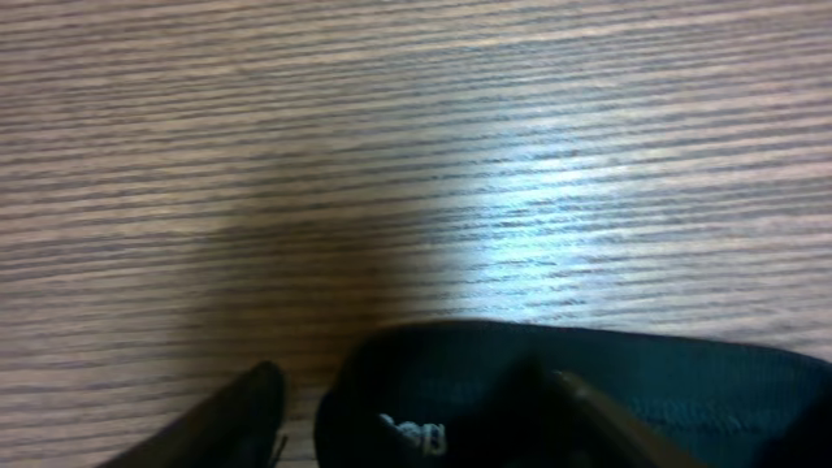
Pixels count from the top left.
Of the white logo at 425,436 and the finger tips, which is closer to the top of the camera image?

the finger tips

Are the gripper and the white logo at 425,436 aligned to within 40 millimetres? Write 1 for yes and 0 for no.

1

